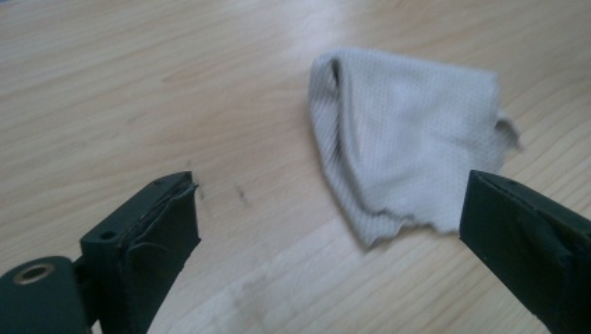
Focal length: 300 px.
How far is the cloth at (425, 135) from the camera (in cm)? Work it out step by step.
True size ≈ 13.5 cm
Edge pixels: (321, 153), (510, 121)
Size in pixels = √((510 - 321)² + (153 - 121)²) = 192 px
Distance from the camera = focal length × true size / size in pixels = 300 × 13.5 / 192 = 21.1 cm
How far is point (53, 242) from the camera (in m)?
0.165
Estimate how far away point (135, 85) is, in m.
0.228
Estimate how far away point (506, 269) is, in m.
0.078
